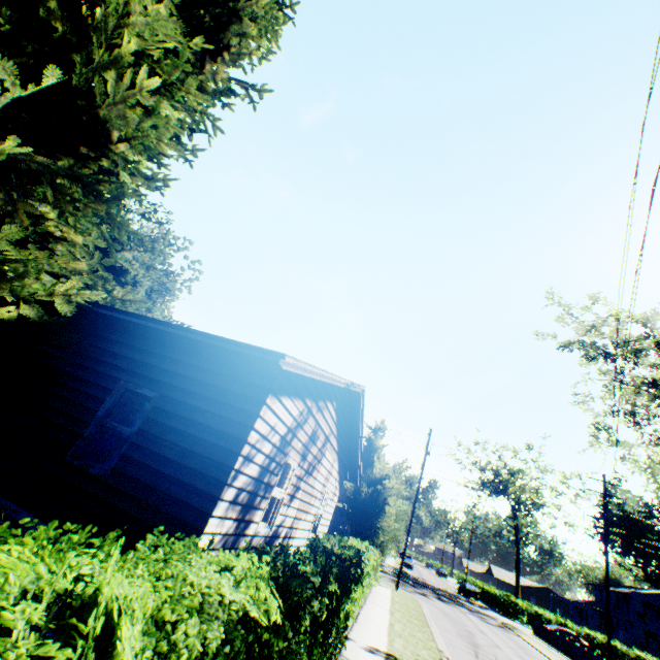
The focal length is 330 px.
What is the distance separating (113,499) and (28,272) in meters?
3.78

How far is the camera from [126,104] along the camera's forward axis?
21.3 ft

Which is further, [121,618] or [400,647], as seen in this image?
[400,647]

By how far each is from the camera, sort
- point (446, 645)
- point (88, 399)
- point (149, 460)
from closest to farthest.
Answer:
point (149, 460)
point (88, 399)
point (446, 645)

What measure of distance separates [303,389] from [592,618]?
82491 millimetres

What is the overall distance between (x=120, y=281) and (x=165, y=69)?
2652 cm

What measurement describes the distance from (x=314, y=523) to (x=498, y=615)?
141 ft

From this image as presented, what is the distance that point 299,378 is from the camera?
7.11 metres

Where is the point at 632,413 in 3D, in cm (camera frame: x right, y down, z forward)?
(1821, 500, 1986)

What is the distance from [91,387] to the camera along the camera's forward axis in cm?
666

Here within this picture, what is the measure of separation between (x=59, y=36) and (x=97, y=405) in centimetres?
656

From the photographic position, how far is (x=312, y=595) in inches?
197

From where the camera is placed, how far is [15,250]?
494 cm

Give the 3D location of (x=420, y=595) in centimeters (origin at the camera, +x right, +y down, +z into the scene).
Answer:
(730, 2149, 2670)

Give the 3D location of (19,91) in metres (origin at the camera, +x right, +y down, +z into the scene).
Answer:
(-4.25, -3.27, 4.52)

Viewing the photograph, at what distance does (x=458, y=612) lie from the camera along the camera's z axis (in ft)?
87.3

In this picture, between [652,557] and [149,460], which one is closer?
[149,460]

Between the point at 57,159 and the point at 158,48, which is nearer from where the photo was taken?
the point at 57,159

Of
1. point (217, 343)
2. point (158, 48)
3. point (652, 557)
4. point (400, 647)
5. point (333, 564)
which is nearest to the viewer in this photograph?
point (217, 343)

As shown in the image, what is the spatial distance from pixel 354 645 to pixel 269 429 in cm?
769

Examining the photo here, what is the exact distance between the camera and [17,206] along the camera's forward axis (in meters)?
5.21

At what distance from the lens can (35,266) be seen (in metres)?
5.17

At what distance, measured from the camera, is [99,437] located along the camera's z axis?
14164 millimetres
